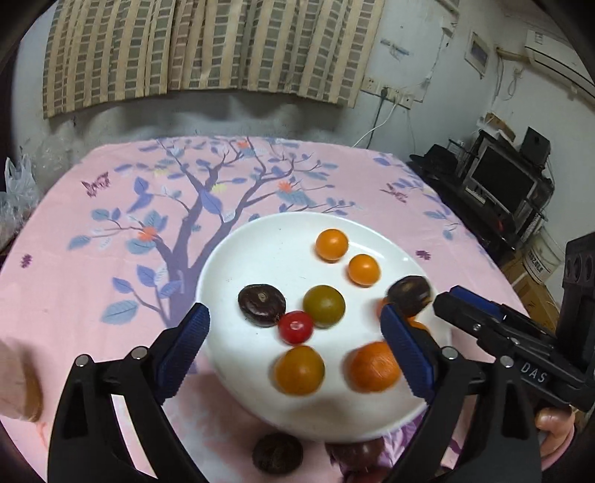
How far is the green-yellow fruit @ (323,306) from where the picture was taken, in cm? 18.6
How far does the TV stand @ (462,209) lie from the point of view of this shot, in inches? 35.1
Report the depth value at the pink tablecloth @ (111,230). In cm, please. 23.2
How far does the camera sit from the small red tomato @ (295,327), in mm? 170
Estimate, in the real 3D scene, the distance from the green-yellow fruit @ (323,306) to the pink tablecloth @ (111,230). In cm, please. 28.0
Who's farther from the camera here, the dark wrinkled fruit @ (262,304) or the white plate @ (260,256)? white plate
